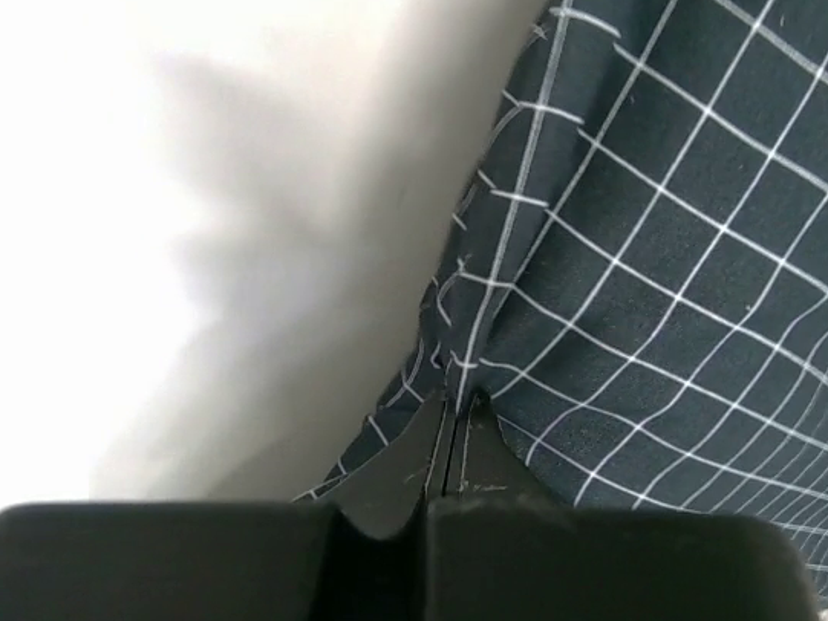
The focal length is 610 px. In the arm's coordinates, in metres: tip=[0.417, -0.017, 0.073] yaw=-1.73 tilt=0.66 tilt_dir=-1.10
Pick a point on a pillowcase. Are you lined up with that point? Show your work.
Pillowcase: at (726, 269)
Spot straight below the gripper: (364, 312)
Offset right in the picture: about 0.106 m
Offset up in the picture: about 0.010 m
Picture right, in the arm's axes = (cos(yaw), sin(yaw)) = (cos(-1.73), sin(-1.73)) = (-0.159, -0.987)
Picture up, in the arm's axes = (-sin(yaw), cos(yaw)) = (0.987, -0.159)
Move = offset right * picture right + offset up * picture up = 0.106 * (-0.159, -0.987) + 0.010 * (0.987, -0.159) = (-0.007, -0.106) m
Target = tip + move = (0.417, -0.017) + (-0.007, -0.106) = (0.410, -0.123) m
Distance to move = sqrt((-0.007)^2 + (-0.106)^2) = 0.106 m
Lined up (within 0.02 m)? 0.106 >= 0.02, so no
